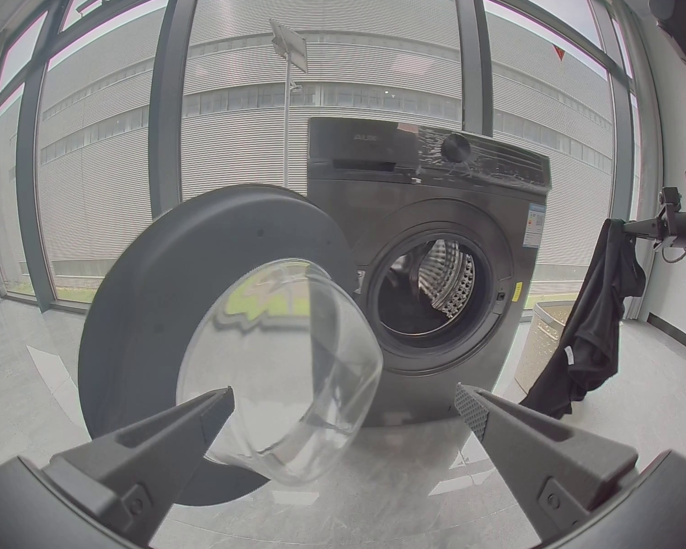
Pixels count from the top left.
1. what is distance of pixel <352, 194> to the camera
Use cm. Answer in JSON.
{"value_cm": 44.5}
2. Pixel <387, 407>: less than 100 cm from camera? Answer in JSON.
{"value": true}
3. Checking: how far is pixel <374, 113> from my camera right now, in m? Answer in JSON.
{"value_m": 0.953}
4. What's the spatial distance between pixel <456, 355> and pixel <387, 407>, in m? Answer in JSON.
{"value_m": 0.252}
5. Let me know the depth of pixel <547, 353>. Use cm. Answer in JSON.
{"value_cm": 67.7}
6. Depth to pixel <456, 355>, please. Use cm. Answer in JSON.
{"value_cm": 60.1}
